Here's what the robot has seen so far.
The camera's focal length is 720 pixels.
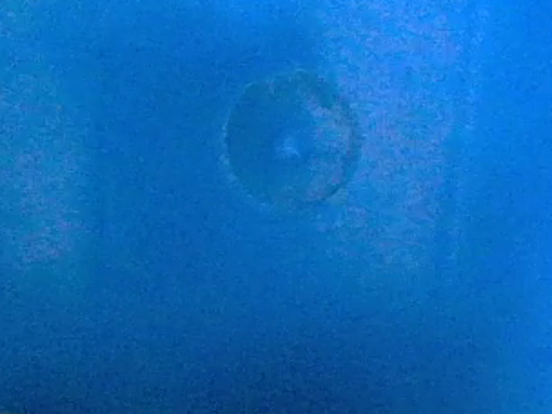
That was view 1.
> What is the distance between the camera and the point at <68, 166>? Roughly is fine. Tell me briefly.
Roughly 83 millimeters from the viewpoint.
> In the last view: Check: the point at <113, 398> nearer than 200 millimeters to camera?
Yes
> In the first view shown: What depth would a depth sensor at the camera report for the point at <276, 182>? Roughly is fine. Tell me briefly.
86 millimeters.
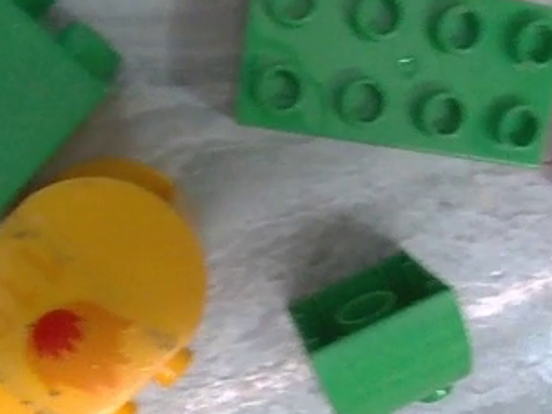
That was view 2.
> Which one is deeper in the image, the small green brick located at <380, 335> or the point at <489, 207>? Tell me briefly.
The point at <489, 207> is further.
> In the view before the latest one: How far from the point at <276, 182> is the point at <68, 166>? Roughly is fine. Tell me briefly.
Just about 24 millimeters.
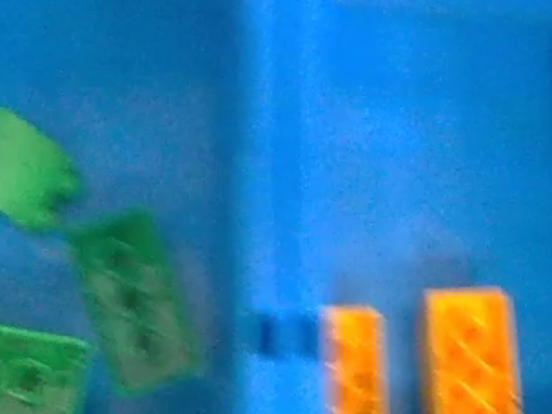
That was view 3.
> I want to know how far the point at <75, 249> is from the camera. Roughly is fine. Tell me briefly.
It's 264 millimeters away.
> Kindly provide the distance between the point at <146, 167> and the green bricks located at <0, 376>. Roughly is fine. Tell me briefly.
They're about 103 millimeters apart.
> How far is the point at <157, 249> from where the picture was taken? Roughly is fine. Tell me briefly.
268 millimeters or so.
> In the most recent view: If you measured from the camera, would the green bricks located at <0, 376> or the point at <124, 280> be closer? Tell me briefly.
It's the green bricks located at <0, 376>.
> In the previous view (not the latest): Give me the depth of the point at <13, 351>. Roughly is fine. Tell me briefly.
Approximately 127 millimeters.
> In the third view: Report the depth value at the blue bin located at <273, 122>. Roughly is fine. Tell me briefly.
It's roughly 190 millimeters from the lens.
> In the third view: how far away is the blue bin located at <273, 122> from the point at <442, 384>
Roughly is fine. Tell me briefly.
It comes to 133 millimeters.
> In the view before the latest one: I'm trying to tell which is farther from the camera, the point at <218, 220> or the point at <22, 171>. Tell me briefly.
The point at <218, 220> is deeper.
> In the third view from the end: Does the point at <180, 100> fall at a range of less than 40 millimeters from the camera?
No
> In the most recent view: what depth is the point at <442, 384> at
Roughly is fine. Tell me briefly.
Its depth is about 265 millimeters.
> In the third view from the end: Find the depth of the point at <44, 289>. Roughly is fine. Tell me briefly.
That's 85 millimeters.
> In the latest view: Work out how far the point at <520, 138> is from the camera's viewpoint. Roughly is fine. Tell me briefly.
321 millimeters, roughly.
